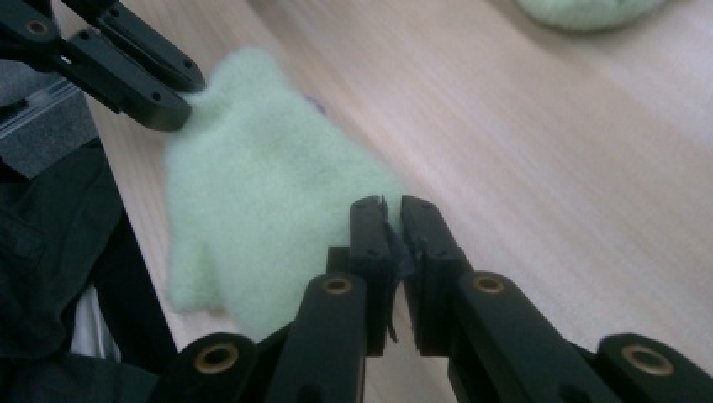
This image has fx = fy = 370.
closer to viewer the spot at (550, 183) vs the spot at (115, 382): The spot at (550, 183)
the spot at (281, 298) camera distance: 9.6 cm
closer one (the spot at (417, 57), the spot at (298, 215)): The spot at (298, 215)
